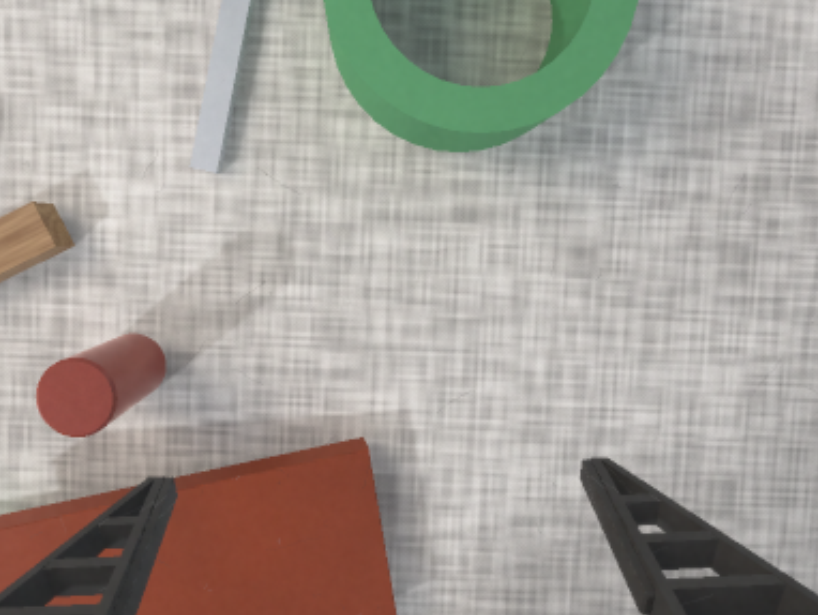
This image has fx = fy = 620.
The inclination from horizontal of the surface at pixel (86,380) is 0°.
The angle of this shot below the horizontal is 82°.
